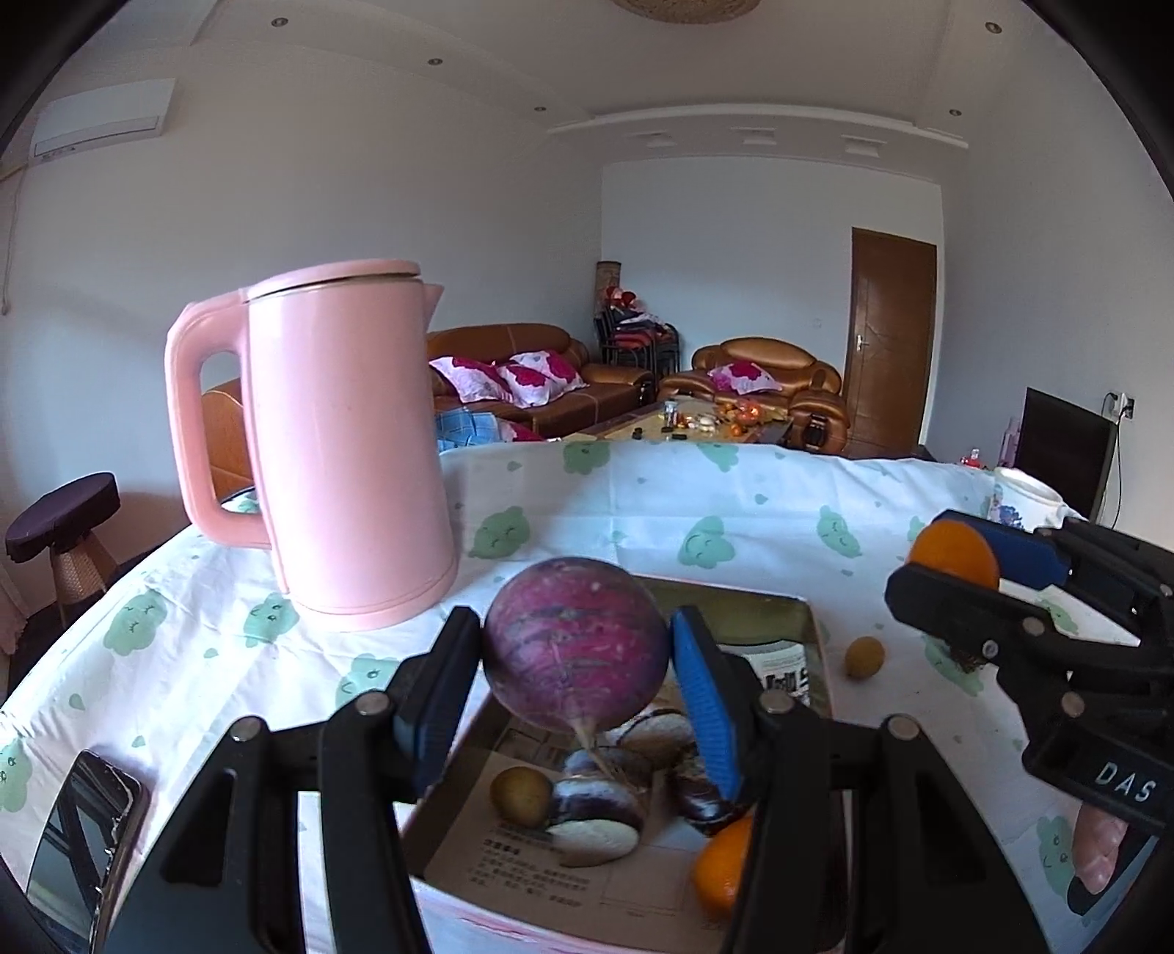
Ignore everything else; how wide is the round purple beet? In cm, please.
4.7 centimeters

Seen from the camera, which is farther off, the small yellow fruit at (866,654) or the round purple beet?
The small yellow fruit

